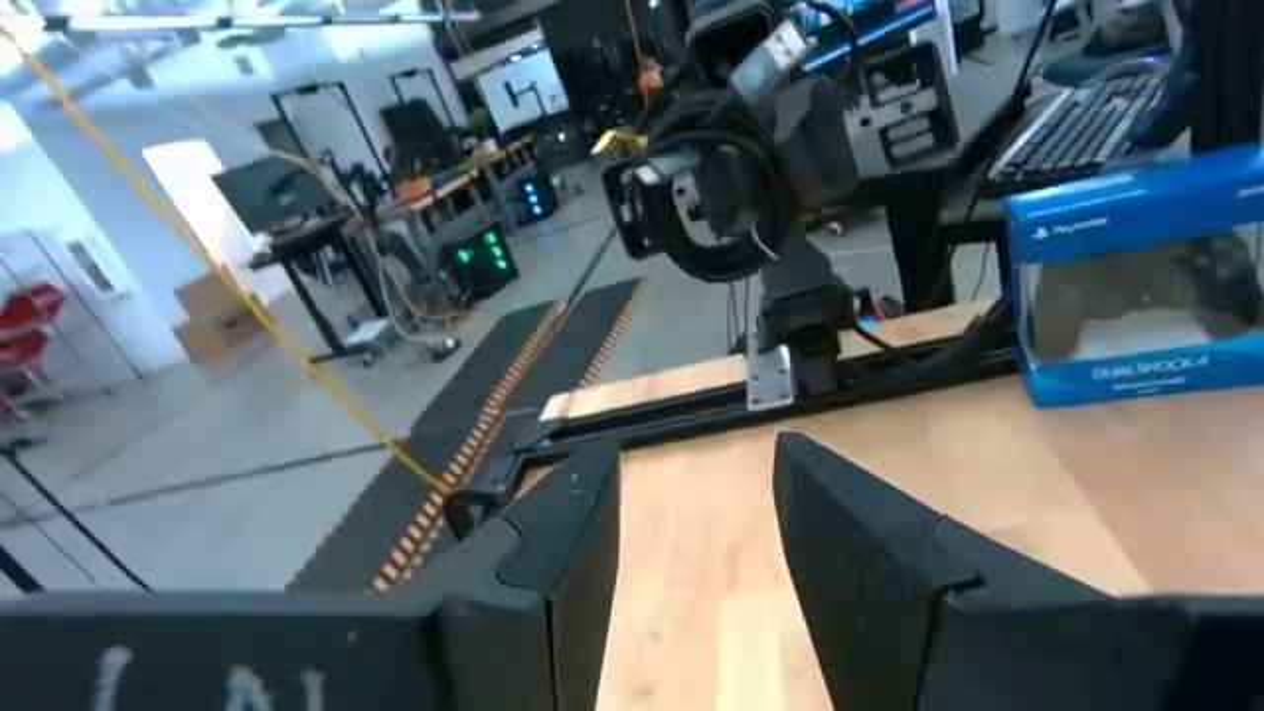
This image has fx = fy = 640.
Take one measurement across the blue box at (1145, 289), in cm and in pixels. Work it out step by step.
True size: about 19.1 cm
Edges: (1132, 169), (1157, 394)
Size in pixels = sqrt((1157 - 1132)^2 + (394 - 169)^2) = 226 px
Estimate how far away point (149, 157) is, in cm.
455.7
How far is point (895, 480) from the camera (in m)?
0.561
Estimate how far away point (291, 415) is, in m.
3.973
